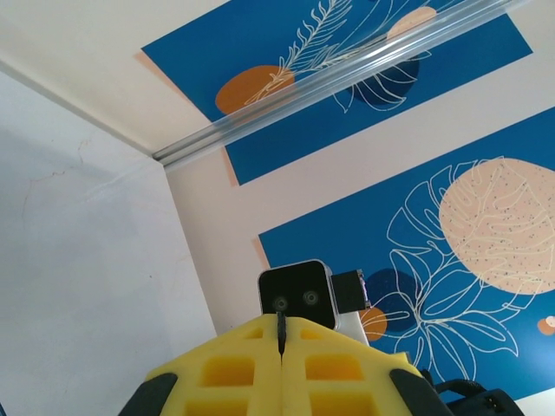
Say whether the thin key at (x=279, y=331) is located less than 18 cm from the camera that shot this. yes
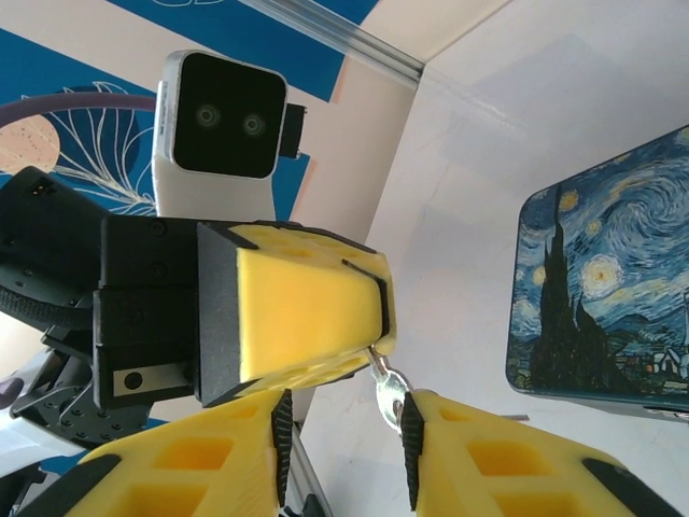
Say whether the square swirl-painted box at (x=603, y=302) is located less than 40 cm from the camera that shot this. yes
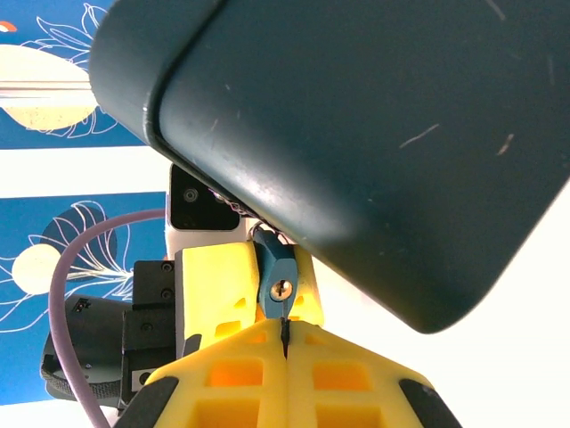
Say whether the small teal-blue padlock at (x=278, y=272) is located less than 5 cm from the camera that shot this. no
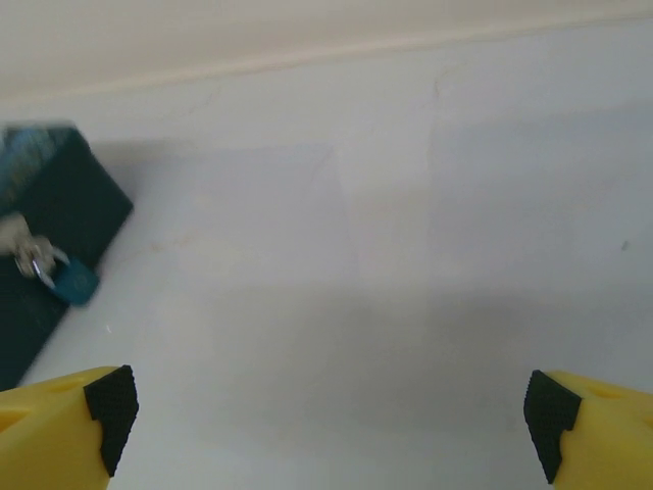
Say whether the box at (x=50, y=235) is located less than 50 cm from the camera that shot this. yes
